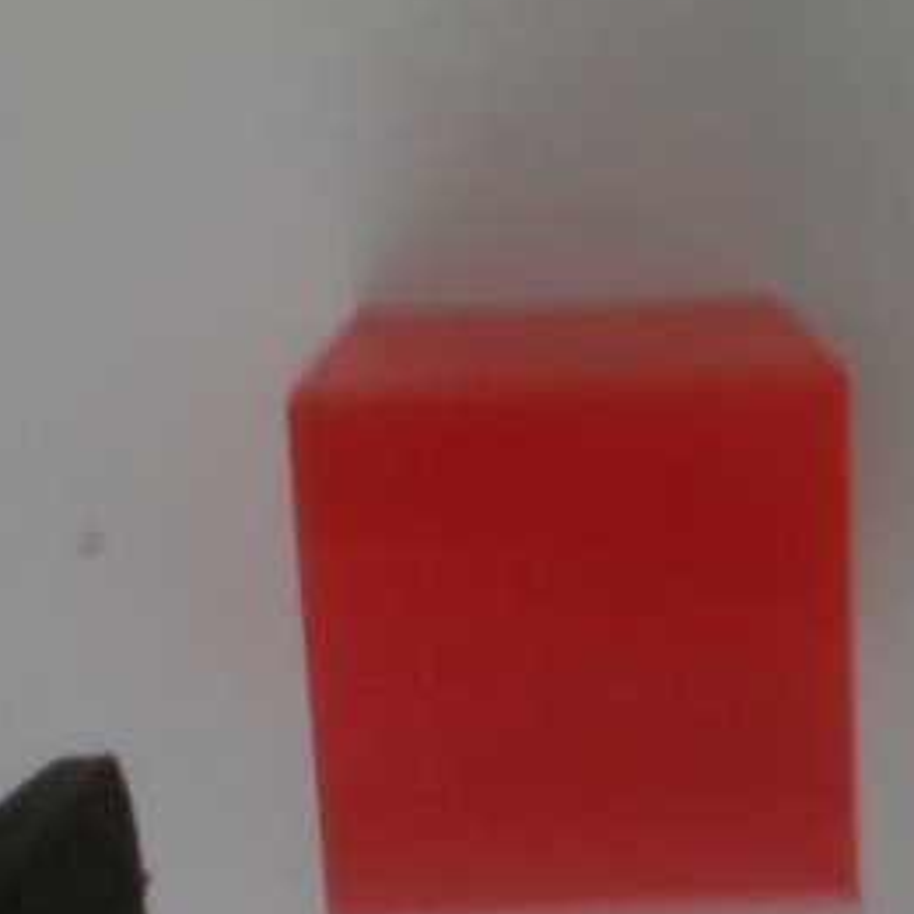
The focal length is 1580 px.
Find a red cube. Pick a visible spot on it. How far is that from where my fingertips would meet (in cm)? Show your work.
Where the fingertips would meet: pixel (633, 875), depth ≈ 11.9 cm
Red cube: pixel (576, 611), depth ≈ 14.0 cm
Forward = object depth - fingertip depth = 14.0 - 11.9 = 2.1 cm
Right of the fingertips ≈ -0.4 cm
Down from the fingertips ≈ -1.8 cm
Distance = √(forward² + right² + down²) = √(2.1² + (-0.4)² + (-1.8)²) = 2.8 cm
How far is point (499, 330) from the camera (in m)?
0.176
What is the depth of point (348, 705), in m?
0.142
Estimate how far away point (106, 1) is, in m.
0.182
